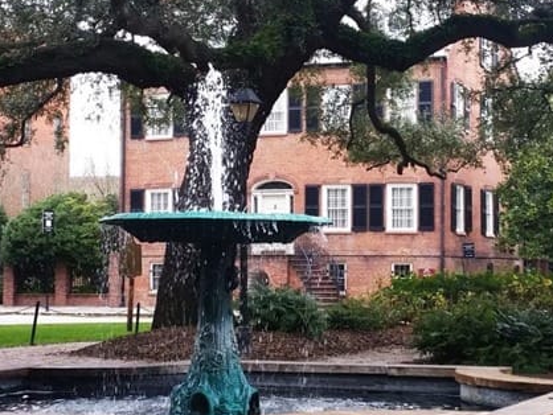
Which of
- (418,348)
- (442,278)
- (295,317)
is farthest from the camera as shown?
(442,278)

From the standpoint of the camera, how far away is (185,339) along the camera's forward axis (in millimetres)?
17970

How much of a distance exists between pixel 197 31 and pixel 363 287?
20280 millimetres

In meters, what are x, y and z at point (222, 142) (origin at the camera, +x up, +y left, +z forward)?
(1.18, 0.97, 19.63)

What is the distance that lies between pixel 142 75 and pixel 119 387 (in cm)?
685

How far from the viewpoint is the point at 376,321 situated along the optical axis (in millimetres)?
21697

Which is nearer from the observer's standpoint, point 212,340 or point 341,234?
point 212,340

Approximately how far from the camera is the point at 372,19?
25292 millimetres

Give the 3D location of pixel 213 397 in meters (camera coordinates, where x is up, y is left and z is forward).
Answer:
(-1.62, 0.54, 9.37)

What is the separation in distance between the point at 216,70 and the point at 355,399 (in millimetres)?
8112

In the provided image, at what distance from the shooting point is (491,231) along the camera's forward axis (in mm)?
45707

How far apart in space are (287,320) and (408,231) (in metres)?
21.6

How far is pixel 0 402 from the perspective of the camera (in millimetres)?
11768

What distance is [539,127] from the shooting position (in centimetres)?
2487

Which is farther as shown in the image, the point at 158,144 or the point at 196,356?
the point at 158,144

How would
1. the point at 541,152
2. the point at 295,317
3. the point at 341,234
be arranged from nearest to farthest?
the point at 295,317 → the point at 541,152 → the point at 341,234

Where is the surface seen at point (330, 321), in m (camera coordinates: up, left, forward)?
(-2.22, -1.04, 21.20)

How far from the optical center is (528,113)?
24.3 m

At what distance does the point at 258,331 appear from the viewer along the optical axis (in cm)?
1926

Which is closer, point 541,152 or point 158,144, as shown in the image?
point 541,152

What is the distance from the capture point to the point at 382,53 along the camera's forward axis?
66.4 ft

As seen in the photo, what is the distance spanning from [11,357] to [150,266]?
26.7m

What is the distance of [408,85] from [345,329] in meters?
8.54
